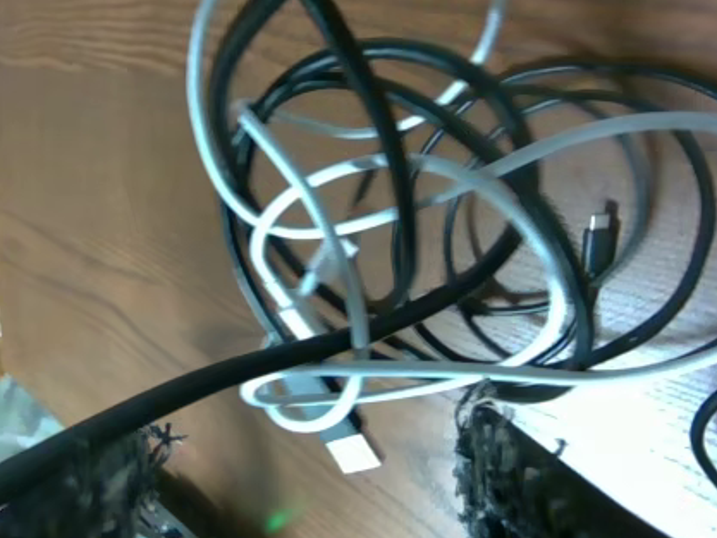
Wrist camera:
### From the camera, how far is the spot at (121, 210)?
51.2 cm

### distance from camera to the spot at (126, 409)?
8.9 cm

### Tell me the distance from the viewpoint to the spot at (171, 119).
44.2 cm

